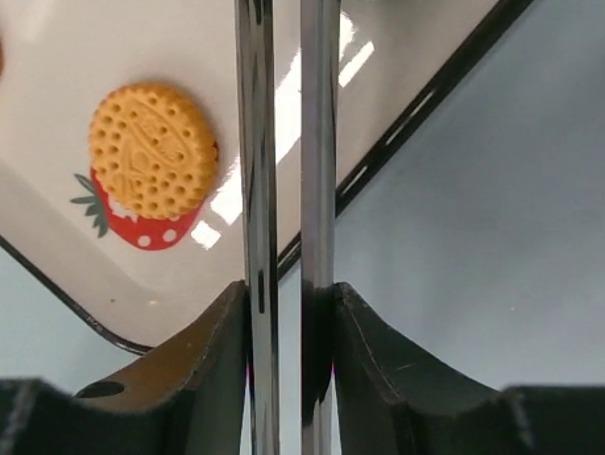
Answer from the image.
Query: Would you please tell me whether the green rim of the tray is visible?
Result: The visible rim is black, not green.
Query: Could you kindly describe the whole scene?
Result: A pale tray with a dark rim rests on a plain grey-blue surface, and a round orange cookie sits on it, partly covering a printed red strawberry. Two long, shiny gripper fingers run down the middle of the view, with black gripper parts at the bottom. Bright light reflects off the tray near the fingers.
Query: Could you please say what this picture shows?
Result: A gripper with two long metallic fingers is held above a pale, dark-rimmed tray with a round orange cookie on it.
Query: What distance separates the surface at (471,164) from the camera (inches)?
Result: roughly 6.5 inches
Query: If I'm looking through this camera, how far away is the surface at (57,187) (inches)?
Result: roughly 8.2 inches
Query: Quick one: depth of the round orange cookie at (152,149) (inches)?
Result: roughly 7.0 inches
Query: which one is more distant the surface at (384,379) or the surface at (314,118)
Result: the surface at (314,118)
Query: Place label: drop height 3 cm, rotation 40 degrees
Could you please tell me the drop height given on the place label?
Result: The drop height given is 3 cm.
